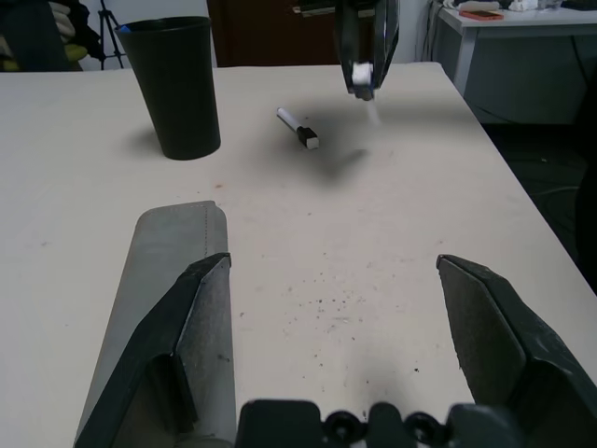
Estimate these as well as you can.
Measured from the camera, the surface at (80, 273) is 23.3 cm away.
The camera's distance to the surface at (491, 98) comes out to 193.5 cm.
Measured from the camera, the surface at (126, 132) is 42.7 cm away.
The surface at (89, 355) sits 18.3 cm from the camera.
